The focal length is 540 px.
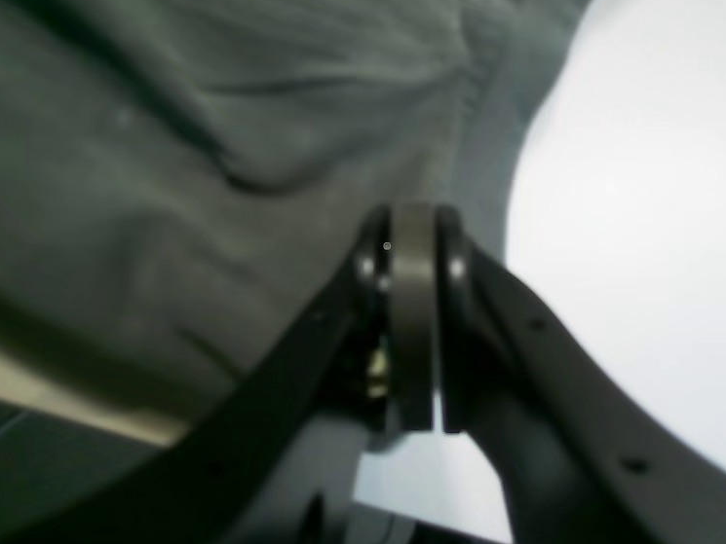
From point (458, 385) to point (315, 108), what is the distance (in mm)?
76

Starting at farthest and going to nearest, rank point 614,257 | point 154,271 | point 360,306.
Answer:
point 614,257 → point 154,271 → point 360,306

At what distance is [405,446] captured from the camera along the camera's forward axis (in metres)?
0.163

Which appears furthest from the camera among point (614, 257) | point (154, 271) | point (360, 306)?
point (614, 257)

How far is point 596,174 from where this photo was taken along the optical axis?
176mm

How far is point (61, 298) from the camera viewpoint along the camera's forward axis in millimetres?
118

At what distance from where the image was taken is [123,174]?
12.0 centimetres

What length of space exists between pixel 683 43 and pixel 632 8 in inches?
1.12

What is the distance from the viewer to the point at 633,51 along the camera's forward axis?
0.175 m

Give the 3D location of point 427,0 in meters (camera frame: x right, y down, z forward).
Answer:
(0.017, -0.068, 0.134)

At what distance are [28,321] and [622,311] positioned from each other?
0.180 m

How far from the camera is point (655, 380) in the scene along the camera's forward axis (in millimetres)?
202

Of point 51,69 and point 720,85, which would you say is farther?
point 720,85

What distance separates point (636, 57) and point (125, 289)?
17.4 cm

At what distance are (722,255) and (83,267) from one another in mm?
226

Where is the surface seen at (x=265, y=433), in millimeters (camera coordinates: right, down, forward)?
(-11, 19, 64)

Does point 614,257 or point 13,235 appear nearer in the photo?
point 13,235

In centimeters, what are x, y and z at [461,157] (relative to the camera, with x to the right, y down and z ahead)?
(2.8, -3.2, 14.8)

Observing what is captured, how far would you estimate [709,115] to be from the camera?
193mm

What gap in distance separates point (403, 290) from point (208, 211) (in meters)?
0.059

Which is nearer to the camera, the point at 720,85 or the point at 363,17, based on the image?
the point at 363,17

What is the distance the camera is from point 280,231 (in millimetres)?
129

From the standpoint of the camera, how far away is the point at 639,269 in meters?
0.190
